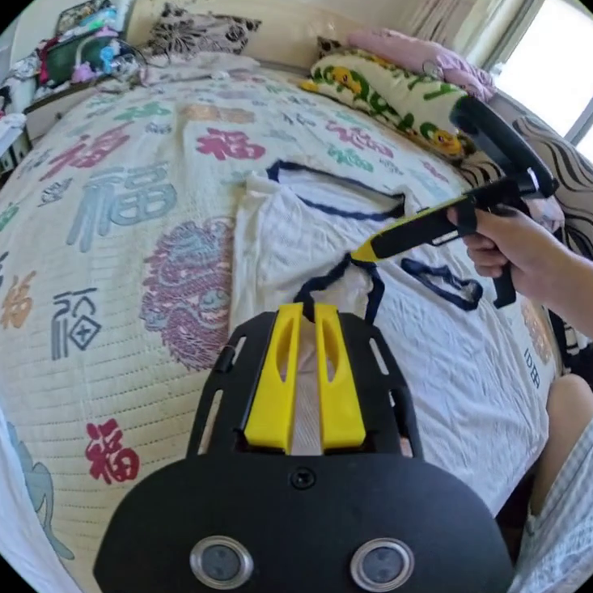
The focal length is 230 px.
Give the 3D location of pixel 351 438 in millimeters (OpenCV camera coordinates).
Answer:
(16, 42, 59)

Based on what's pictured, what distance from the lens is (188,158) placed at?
1.177ft

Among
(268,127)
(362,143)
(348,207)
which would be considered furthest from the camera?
(362,143)

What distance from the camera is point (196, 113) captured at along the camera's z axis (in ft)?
1.59

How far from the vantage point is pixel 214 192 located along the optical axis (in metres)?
0.33

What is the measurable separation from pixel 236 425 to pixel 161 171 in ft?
1.43

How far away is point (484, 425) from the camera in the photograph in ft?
0.77

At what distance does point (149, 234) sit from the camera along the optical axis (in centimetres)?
26.2

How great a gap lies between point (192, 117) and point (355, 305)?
632 millimetres

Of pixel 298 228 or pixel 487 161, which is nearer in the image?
pixel 298 228

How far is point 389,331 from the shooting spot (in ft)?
0.92

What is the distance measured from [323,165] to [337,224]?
200 millimetres

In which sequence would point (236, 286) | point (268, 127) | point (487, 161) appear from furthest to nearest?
point (487, 161) > point (268, 127) > point (236, 286)

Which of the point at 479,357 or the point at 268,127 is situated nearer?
the point at 479,357

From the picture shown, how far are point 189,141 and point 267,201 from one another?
10.30 inches

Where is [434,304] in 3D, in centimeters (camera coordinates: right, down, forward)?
(22.5, 1.3, 32.9)

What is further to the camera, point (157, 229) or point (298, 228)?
point (298, 228)

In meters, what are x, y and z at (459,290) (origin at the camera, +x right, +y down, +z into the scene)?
(0.294, -0.013, 0.348)

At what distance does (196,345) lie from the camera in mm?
214

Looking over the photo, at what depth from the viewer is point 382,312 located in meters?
0.29

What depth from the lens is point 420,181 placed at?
23.84 inches

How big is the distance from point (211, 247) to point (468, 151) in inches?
61.57

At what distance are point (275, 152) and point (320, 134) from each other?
0.23 m
